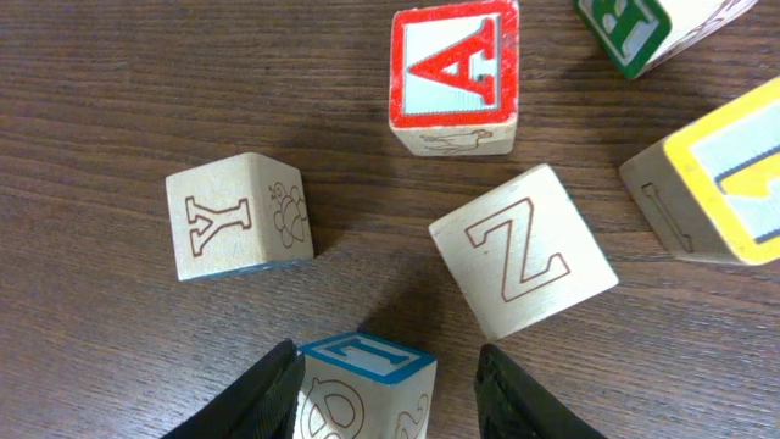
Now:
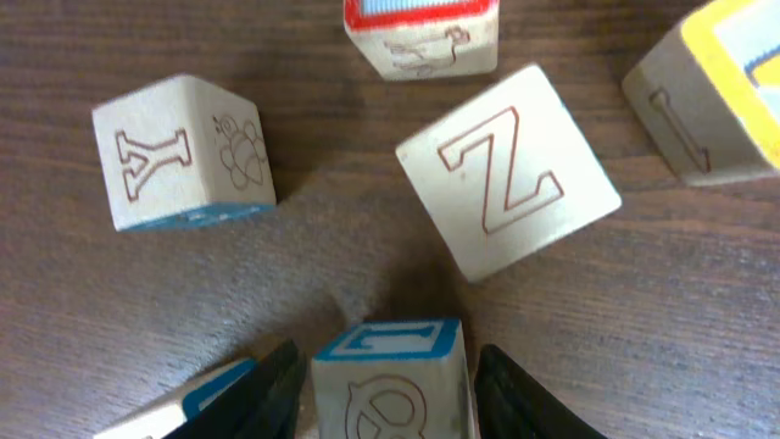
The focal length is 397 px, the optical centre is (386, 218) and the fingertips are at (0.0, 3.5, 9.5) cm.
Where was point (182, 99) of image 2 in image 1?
[246, 172]
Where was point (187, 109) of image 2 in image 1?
[250, 181]
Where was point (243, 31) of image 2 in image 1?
[291, 105]
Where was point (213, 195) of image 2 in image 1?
[268, 255]
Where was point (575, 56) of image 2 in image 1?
[580, 144]
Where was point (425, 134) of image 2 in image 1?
[454, 215]
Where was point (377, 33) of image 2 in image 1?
[416, 130]
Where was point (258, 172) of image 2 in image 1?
[301, 230]
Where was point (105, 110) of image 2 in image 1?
[177, 176]
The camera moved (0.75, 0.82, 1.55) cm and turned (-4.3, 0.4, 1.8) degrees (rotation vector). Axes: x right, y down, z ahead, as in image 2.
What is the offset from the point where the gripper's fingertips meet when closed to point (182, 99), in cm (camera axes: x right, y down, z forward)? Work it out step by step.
In image 1: (246, 172)
Lens distortion: small
Corrected for the turn = (246, 172) rotated by (4.3, -0.4, -1.8) degrees = (239, 146)
Disparity in x = 239 - 182 = 57 px
Pixels from centre = 239 - 386 = -147 px
Depth = (focal length * move right - pixels from centre * move ahead) / disparity = (397 * 0.75 - (-147) * 1.55) / 57 = (297.75 - (-227.85)) / 57 = 525.6 / 57 = 9.2 cm
Right of the camera = (x - centre x) * depth / focal length = (182 - 386) * 9.2 / 397 = -4.7 cm
Down from the camera = (y - centre y) * depth / focal length = (99 - 218) * 9.2 / 397 = -2.8 cm
Offset = (right, down, depth) - fingertips = (-4.7, -2.8, 9.2) - (0.0, 3.5, 9.5) = (-4.7, -6.3, -0.3) cm
Is that point where the fingertips would close? no
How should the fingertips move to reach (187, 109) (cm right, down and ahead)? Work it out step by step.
In image 1: (250, 181)
Lens distortion: small
Corrected for the turn = (250, 181) rotated by (4.3, -0.4, -1.8) degrees = (244, 155)
Disparity in x = 244 - 187 = 57 px
Pixels from centre = 244 - 386 = -142 px
Depth = (focal length * move right - pixels from centre * move ahead) / disparity = (397 * 0.75 - (-142) * 1.55) / 57 = (297.75 - (-220.1)) / 57 = 517.85 / 57 = 9.1 cm
Right of the camera = (x - centre x) * depth / focal length = (187 - 386) * 9.1 / 397 = -4.6 cm
Down from the camera = (y - centre y) * depth / focal length = (109 - 218) * 9.1 / 397 = -2.5 cm
Offset = (right, down, depth) - fingertips = (-4.6, -2.5, 9.1) - (0.0, 3.5, 9.5) = (-4.6, -6.0, -0.4) cm
Is that point where the fingertips would close? no
